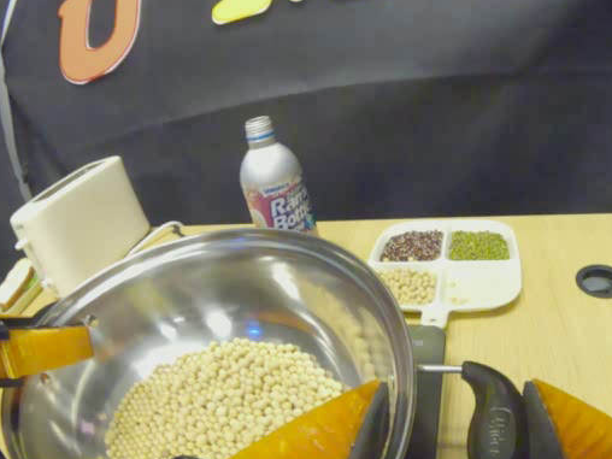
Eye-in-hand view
### Work out how far the pot at x=210, y=363 is from the camera's viewpoint. A rough figure will do.
24 centimetres

### Guess how far the point at x=490, y=441 is from the lens. A rough figure will do.
9 centimetres

### Looking at this photo, what's the depth of the point at x=581, y=395? A rough figure will do.
19 centimetres

### Compute the norm of the vector from the pot at x=210, y=363 to the point at x=402, y=52. A rough figure will do.
51 centimetres

